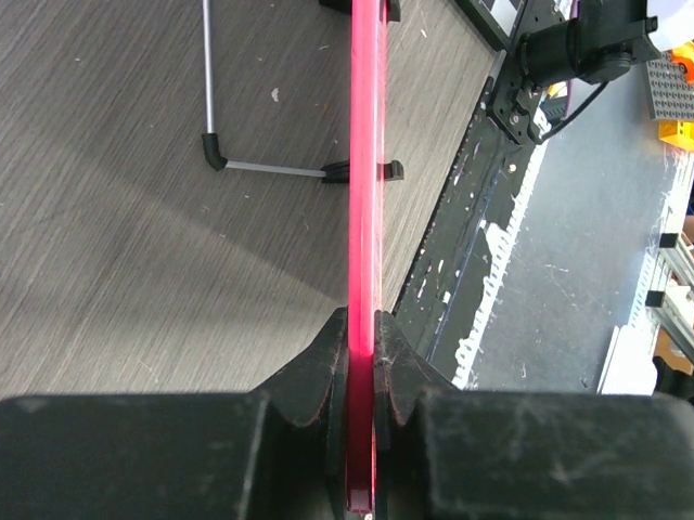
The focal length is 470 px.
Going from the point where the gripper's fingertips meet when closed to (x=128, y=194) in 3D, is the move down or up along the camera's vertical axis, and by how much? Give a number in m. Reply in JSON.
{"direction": "up", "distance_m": 0.061}

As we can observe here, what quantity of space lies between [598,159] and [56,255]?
0.672 meters

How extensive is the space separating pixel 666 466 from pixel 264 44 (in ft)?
1.245

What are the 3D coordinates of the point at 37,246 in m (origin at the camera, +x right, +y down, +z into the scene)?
(-0.179, -0.008, 0.277)

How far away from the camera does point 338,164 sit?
394 millimetres

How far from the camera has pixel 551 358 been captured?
0.599 m

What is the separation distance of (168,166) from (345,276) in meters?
0.165

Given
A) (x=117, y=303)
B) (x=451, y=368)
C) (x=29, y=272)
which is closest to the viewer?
(x=29, y=272)

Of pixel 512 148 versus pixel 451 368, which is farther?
pixel 512 148

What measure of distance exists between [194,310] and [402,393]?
275mm

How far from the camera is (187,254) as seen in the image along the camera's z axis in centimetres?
32.6

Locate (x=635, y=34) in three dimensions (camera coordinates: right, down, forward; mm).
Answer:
(265, -207, 414)

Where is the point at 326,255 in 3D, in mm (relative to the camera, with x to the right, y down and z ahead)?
(-16, -4, 392)

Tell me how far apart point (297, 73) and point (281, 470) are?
0.375 metres

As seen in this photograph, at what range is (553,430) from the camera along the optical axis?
0.032 meters

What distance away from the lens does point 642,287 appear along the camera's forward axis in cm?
76.3

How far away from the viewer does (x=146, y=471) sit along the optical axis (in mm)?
31

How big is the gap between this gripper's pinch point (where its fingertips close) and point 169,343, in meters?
0.214

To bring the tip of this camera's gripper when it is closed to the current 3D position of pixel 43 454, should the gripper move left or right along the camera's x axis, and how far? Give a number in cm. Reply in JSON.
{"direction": "left", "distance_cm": 2.5}

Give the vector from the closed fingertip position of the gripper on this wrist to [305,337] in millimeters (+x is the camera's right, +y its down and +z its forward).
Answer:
(-37, 44, 233)

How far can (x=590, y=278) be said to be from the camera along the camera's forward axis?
0.656 metres

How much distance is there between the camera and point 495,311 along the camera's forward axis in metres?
0.527

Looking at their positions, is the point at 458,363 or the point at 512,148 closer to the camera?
the point at 458,363

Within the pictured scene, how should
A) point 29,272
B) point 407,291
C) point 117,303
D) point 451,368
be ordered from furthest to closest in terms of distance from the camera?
point 451,368 → point 407,291 → point 117,303 → point 29,272

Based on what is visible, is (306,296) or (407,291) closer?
(306,296)

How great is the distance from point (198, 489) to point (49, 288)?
0.982 feet

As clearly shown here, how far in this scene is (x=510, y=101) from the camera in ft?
1.713
